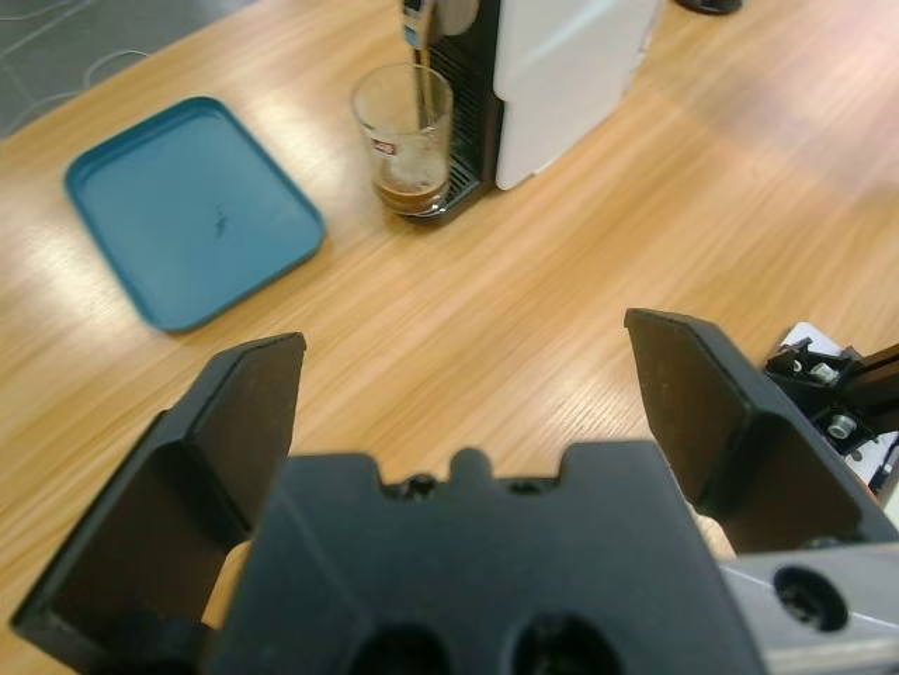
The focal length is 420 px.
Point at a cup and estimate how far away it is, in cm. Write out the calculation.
Location: (403, 99)
Edges: (364, 139), (450, 139)
Apparent span = 450 − 364 = 86 px
Physical span ≈ 6.2 cm
Depth = focal length × physical span ÷ apparent span = 420 × 6.2 ÷ 86 = 30.3 cm
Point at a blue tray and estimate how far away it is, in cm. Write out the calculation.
Location: (188, 210)
Edges: (109, 260), (271, 159)
Apparent span = √((271 − 109)² + (260 − 159)²) = 191 px
Physical span ≈ 17.2 cm
Depth = focal length × physical span ÷ apparent span = 420 × 17.2 ÷ 191 = 37.8 cm
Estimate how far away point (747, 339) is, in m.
0.359
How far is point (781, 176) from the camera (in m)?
0.425
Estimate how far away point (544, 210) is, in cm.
40.2
